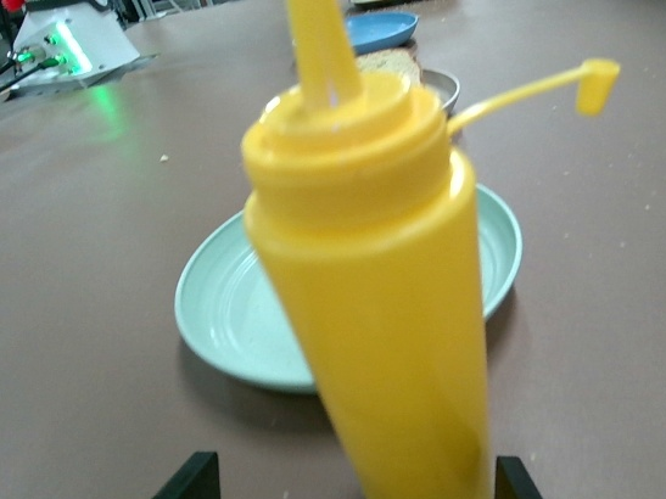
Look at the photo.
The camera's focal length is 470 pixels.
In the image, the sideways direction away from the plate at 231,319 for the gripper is right.
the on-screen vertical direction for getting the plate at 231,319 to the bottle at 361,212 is up
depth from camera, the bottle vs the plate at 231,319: closer
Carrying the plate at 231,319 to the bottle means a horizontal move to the right in the frame.
